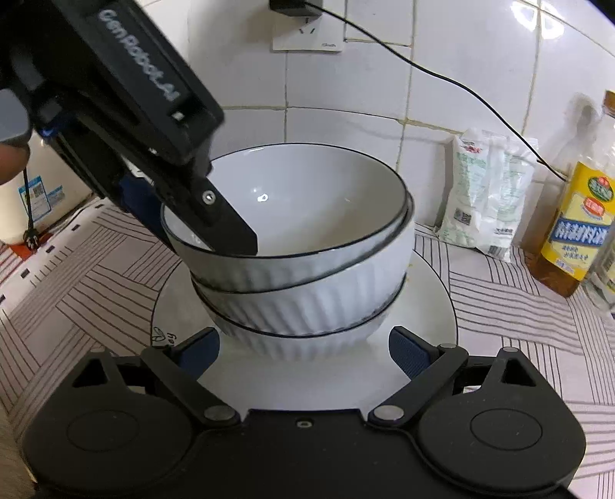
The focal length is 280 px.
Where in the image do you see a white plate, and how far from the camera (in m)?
[431,319], 0.175 m

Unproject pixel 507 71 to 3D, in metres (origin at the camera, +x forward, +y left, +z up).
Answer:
(0.208, -0.233, 0.222)

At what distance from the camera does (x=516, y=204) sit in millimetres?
255

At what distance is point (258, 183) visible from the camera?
0.157 m

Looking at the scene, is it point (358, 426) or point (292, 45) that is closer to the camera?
point (358, 426)

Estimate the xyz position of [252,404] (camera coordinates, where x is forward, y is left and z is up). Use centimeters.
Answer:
(14.8, 3.0, -8.0)

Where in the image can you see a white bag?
(484, 200)

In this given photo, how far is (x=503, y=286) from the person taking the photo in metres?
0.264

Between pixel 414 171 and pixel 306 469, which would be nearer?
pixel 306 469

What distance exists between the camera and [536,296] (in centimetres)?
25.1

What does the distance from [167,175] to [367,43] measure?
1.019 ft

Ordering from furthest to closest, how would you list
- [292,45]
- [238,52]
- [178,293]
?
[238,52]
[292,45]
[178,293]

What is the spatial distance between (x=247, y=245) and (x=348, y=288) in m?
0.043

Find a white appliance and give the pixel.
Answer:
(35, 196)

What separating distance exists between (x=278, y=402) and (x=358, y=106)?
32.2cm

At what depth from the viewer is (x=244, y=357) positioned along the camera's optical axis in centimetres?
17.6

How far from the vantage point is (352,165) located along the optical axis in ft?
0.506

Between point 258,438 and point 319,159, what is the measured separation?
15.9 centimetres

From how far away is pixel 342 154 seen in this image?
162 millimetres

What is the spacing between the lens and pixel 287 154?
174mm
